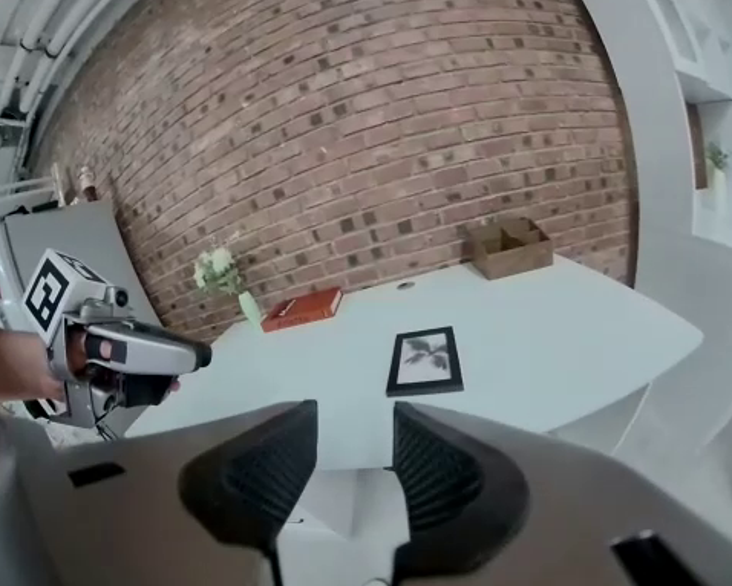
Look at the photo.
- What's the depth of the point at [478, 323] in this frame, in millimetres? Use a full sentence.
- From the lens, the point at [478, 323] is about 434 mm away.
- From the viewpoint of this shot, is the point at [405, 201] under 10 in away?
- no
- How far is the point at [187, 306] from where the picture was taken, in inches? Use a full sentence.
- The range from the camera to the point at [187, 306] is 35.6 in.
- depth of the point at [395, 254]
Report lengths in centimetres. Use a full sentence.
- The camera is separated from the point at [395, 254] by 76.1 cm.
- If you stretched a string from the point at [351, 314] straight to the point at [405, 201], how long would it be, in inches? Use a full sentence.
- The direct distance between the point at [351, 314] and the point at [405, 201] works out to 15.3 in.
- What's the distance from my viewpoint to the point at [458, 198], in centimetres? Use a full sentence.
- Along the camera's viewing axis, the point at [458, 198] is 67.7 cm out.
